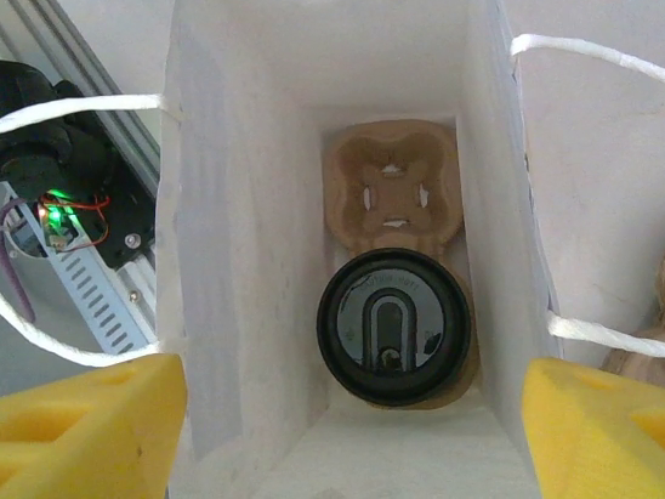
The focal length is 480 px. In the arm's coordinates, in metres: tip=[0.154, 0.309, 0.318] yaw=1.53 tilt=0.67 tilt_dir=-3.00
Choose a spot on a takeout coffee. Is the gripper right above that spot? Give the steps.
Takeout coffee: pixel (393, 329)
Where the gripper would land: (399, 329)
Error right in the picture ≈ -0.003 m
Error up in the picture ≈ 0.000 m
Picture right, in the arm's axes = (cos(yaw), sin(yaw)) = (cos(1.53), sin(1.53)) = (0.041, 0.999)
Picture up, in the arm's axes = (-sin(yaw), cos(yaw)) = (-0.999, 0.041)
Move = error right × picture right + error up × picture up = -0.003 × (0.041, 0.999) + 0.000 × (-0.999, 0.041) = (0.000, -0.003) m
Goal = tip + move = (0.154, 0.309) + (0.000, -0.003) = (0.154, 0.306) m
Length of the move = √(0.000² + (-0.003)²) = 0.003 m
Lined up (within 0.02 m)? 0.003 < 0.02, so yes
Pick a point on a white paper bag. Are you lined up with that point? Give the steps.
White paper bag: pixel (240, 220)
Where the gripper would land: (399, 329)
Error right in the picture ≈ -0.065 m
Error up in the picture ≈ 0.049 m
Picture right, in the arm's axes = (cos(yaw), sin(yaw)) = (cos(1.53), sin(1.53)) = (0.041, 0.999)
Picture up, in the arm's axes = (-sin(yaw), cos(yaw)) = (-0.999, 0.041)
Move = error right × picture right + error up × picture up = -0.065 × (0.041, 0.999) + 0.049 × (-0.999, 0.041) = (-0.052, -0.063) m
Goal = tip + move = (0.154, 0.309) + (-0.052, -0.063) = (0.102, 0.246) m
Length of the move = √((-0.052)² + (-0.063)²) = 0.082 m
Lined up (within 0.02 m)? 0.082 ≥ 0.02, so no
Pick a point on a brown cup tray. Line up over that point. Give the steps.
Brown cup tray: pixel (393, 190)
Where the gripper would land: (399, 329)
Error right in the picture ≈ -0.007 m
Error up in the picture ≈ 0.102 m
Picture right, in the arm's axes = (cos(yaw), sin(yaw)) = (cos(1.53), sin(1.53)) = (0.041, 0.999)
Picture up, in the arm's axes = (-sin(yaw), cos(yaw)) = (-0.999, 0.041)
Move = error right × picture right + error up × picture up = -0.007 × (0.041, 0.999) + 0.102 × (-0.999, 0.041) = (-0.102, -0.003) m
Goal = tip + move = (0.154, 0.309) + (-0.102, -0.003) = (0.052, 0.306) m
Length of the move = √((-0.102)² + (-0.003)²) = 0.102 m
Lined up already (within 0.02 m)? 0.102 ≥ 0.02, so no
